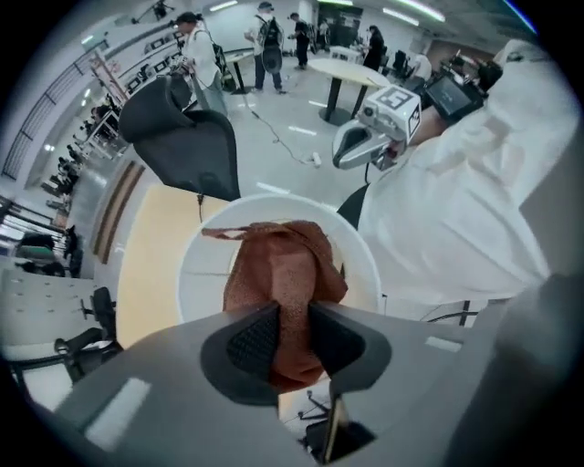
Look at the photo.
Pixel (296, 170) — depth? 136.7 cm or so.
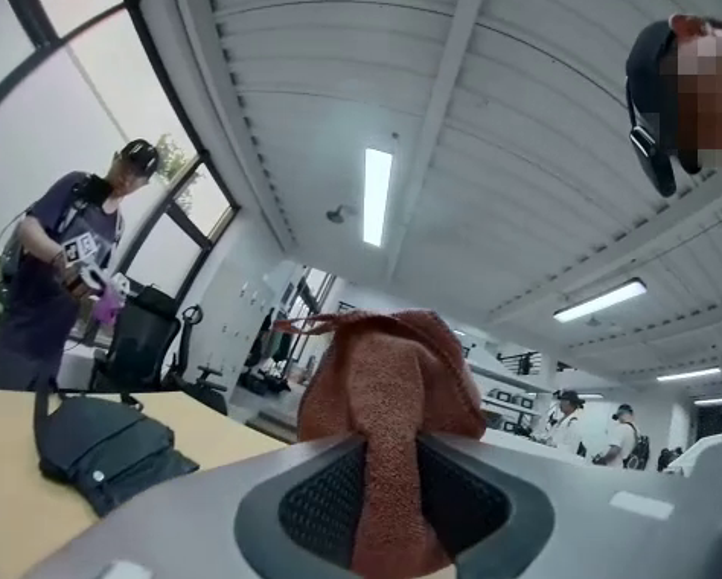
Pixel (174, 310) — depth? 156.9 cm or so.
